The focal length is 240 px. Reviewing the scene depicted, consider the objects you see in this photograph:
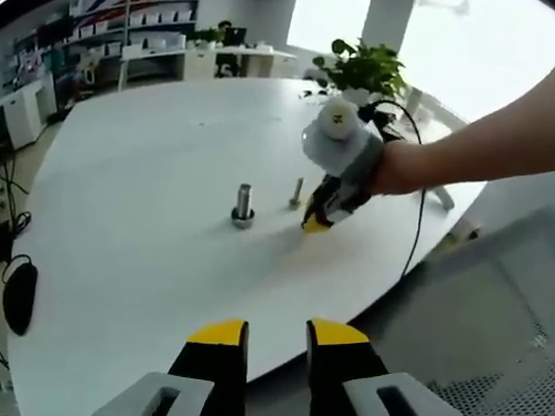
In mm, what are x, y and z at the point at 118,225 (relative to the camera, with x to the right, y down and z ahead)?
(-251, 25, 309)

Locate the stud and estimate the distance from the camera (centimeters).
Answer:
(243, 204), 33.2 centimeters

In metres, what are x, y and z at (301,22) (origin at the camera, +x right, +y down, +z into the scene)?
(0.418, -3.195, 3.113)

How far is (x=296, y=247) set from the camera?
0.345 m

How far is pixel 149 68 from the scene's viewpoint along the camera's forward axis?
3663mm

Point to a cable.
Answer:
(420,215)

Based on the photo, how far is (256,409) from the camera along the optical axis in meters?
0.176

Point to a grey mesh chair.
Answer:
(525, 324)

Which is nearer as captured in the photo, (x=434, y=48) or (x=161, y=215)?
(x=161, y=215)

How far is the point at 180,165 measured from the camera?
445 millimetres

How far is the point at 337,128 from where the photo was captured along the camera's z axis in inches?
8.26

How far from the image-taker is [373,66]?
79.1 centimetres

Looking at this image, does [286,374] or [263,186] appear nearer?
[286,374]

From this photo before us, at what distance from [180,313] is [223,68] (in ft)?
12.772

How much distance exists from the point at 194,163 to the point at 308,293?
33.7 centimetres

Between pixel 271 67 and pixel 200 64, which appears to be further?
pixel 271 67

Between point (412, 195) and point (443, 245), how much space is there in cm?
16.7

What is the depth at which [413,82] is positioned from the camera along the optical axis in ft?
6.753

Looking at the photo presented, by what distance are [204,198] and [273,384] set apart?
30.4 cm

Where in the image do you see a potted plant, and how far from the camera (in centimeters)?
(364, 63), 80.2 centimeters

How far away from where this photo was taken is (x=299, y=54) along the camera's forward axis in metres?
3.431
